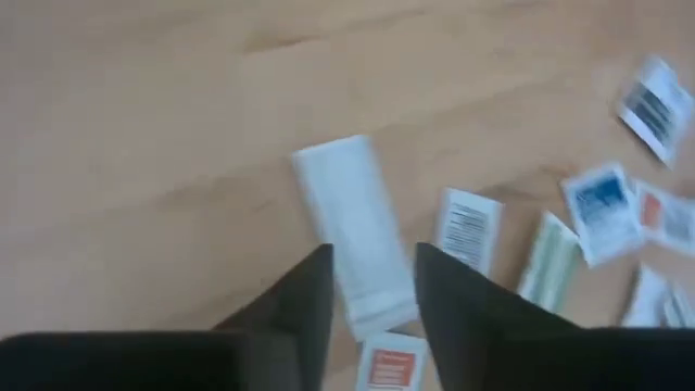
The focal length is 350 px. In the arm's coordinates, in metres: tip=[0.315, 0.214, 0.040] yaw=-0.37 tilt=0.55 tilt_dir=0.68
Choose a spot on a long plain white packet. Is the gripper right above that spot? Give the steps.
Long plain white packet: pixel (353, 232)
Where the gripper would land: (337, 250)
Error right in the image ≈ 0.008 m
Error up in the image ≈ 0.008 m
Image right, in the arm's axes = (cos(yaw), sin(yaw)) = (cos(-0.37), sin(-0.37)) = (0.932, -0.362)
Image up, in the arm's axes = (-sin(yaw), cos(yaw)) = (0.362, 0.932)
Move = error right × image right + error up × image up = 0.008 × (0.932, -0.362) + 0.008 × (0.362, 0.932) = (0.010, 0.005) m
Goal = tip + move = (0.315, 0.214) + (0.010, 0.005) = (0.325, 0.219) m
Length of the move = √(0.010² + 0.005²) = 0.011 m
Lined up (within 0.02 m)? 0.011 < 0.02, so yes
